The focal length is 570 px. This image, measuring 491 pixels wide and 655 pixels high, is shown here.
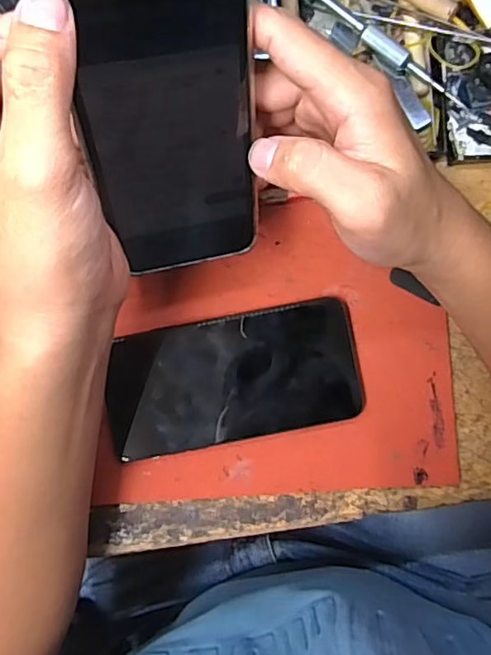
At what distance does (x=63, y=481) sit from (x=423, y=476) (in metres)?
0.21

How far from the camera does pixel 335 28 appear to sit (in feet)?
1.19

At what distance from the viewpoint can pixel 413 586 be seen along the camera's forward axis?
47.5 cm

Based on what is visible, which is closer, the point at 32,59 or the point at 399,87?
the point at 32,59

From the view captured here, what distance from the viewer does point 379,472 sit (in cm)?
35.9

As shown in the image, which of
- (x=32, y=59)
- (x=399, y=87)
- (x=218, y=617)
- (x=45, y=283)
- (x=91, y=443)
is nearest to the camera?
(x=32, y=59)

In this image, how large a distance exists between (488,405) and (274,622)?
0.20m

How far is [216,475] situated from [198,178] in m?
0.19

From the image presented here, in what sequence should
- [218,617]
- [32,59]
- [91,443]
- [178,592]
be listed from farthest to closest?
1. [178,592]
2. [218,617]
3. [91,443]
4. [32,59]

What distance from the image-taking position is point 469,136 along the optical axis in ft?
1.16

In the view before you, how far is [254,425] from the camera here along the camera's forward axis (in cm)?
35.0

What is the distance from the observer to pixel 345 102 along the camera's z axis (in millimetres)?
230

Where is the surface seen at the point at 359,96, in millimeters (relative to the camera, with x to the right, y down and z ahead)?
(47, -95, 229)

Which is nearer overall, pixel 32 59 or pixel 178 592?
pixel 32 59

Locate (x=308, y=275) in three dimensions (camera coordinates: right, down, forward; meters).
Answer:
(0.040, -0.034, 0.360)

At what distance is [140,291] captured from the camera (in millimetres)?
360

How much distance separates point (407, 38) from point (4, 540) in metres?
0.36

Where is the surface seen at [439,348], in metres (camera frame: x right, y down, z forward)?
(0.121, 0.013, 0.355)

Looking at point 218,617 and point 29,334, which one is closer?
point 29,334

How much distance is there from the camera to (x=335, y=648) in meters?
0.33

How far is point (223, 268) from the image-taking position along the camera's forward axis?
0.36m

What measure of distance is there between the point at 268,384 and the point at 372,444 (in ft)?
0.25

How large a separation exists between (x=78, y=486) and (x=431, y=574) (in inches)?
12.57
